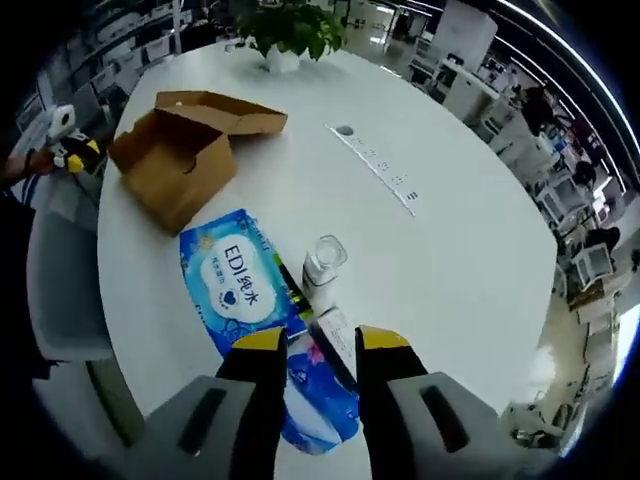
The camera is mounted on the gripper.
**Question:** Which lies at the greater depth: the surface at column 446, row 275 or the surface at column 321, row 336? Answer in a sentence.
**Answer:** Out of the surface at column 446, row 275 and the surface at column 321, row 336, the one further from the camera is the surface at column 446, row 275.

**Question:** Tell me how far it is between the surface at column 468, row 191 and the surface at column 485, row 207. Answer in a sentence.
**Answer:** Taking depth into account, the surface at column 468, row 191 and the surface at column 485, row 207 are 0.063 meters apart.

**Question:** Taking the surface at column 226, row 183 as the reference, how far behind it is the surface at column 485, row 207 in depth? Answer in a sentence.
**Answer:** Compared with the surface at column 226, row 183, the surface at column 485, row 207 is farther from the lens by 0.075 meters.

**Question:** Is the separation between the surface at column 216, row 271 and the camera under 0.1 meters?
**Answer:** No.

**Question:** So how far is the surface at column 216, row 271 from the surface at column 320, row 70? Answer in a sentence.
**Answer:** The surface at column 216, row 271 and the surface at column 320, row 70 sit about 0.835 meters from each other.

